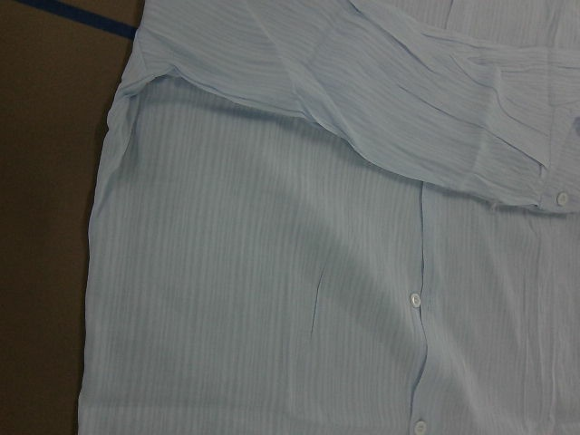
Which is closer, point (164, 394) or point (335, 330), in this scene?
point (164, 394)

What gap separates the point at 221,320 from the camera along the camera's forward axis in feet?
1.013

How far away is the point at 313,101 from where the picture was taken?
1.116 ft

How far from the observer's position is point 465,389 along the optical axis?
0.370 m

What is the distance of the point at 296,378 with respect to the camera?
32.3cm

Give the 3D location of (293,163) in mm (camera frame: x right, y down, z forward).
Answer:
(2, -45, 333)

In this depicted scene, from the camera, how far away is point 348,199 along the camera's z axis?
0.346 metres

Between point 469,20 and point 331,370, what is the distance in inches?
13.57

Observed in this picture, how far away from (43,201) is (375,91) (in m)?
0.268

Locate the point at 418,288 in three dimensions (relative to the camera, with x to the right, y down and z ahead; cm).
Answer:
(11.0, 5.9, 36.2)

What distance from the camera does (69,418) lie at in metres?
0.276

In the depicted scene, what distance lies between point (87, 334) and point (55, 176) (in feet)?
0.353

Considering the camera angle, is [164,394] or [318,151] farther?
[318,151]

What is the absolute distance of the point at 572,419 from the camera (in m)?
0.410

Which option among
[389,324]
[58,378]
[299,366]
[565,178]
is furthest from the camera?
[565,178]

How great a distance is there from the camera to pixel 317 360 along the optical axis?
329 millimetres

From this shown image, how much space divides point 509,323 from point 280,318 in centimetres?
22.4

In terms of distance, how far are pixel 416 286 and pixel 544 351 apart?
158mm

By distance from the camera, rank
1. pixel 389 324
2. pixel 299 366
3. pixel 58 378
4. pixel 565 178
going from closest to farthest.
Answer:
pixel 58 378 < pixel 299 366 < pixel 389 324 < pixel 565 178

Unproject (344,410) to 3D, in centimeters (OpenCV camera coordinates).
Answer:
(4.3, 15.0, 33.3)

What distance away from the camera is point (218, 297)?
309 millimetres

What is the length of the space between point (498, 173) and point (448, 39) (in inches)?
5.24

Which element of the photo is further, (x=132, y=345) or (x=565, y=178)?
(x=565, y=178)
